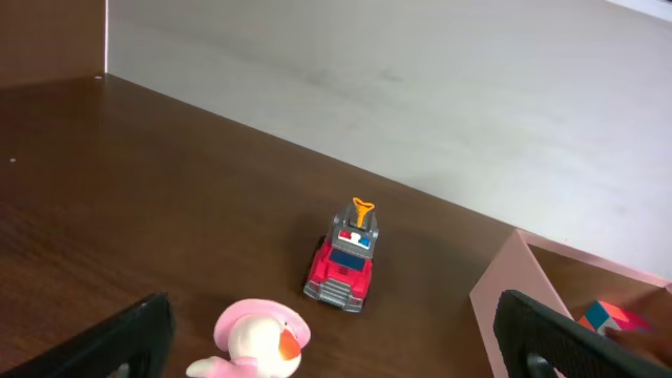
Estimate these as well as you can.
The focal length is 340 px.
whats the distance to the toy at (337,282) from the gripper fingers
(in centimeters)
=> The toy at (337,282) is 21.8 cm away.
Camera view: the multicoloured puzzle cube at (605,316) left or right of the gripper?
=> Easy: right.
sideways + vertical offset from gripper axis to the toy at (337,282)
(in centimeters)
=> To line the gripper up with the toy at (337,282) in its own frame, it should move 0.1 cm to the right and 13.9 cm down.
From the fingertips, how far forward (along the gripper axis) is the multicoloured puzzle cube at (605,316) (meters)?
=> 0.202 m.
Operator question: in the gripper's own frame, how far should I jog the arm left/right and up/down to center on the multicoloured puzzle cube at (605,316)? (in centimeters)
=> It's 29.6 cm to the right and 21.7 cm down.
